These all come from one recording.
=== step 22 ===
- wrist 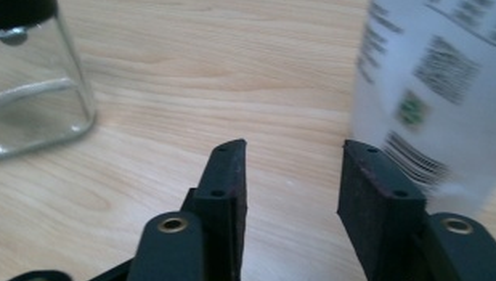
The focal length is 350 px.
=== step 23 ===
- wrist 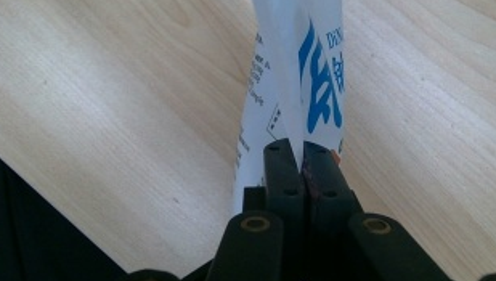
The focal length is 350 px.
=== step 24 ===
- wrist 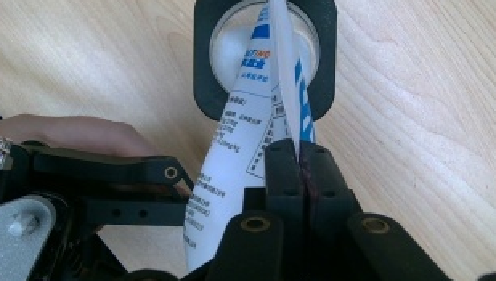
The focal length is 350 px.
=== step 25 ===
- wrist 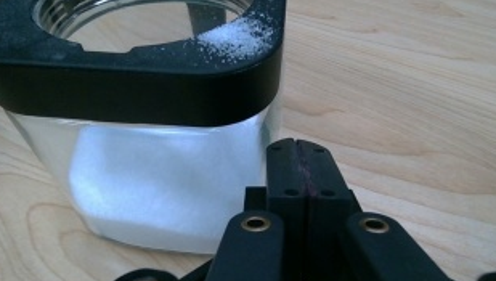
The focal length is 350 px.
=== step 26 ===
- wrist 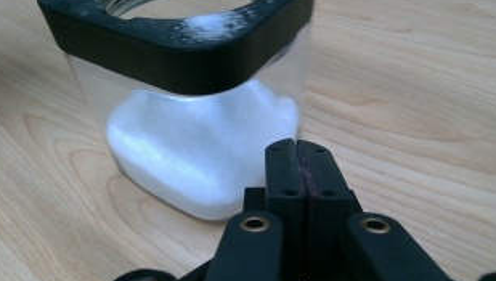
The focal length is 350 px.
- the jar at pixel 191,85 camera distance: 89 millimetres
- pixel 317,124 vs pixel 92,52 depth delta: 84 millimetres
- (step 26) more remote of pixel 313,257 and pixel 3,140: Pixel 3,140
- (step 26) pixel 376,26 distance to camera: 263 millimetres
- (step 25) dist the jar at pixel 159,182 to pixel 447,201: 117 millimetres
